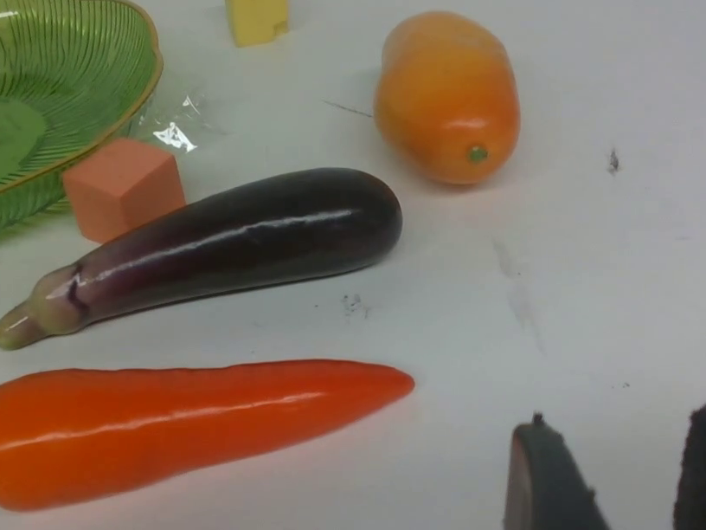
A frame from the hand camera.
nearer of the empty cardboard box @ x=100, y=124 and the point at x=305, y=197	not in frame
